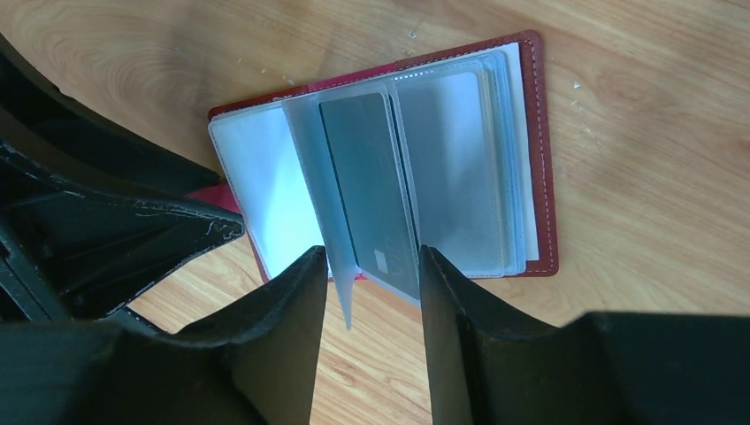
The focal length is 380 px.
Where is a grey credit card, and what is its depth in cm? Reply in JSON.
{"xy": [368, 166], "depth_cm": 15.5}
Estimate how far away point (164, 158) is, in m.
0.19
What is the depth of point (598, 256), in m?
0.16
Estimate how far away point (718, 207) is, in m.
0.14
